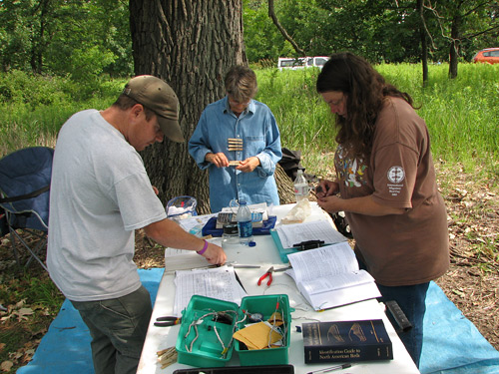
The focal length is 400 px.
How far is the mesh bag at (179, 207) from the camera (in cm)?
293.3
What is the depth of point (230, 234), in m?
2.482
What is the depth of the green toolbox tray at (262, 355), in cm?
147.9
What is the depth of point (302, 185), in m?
2.875
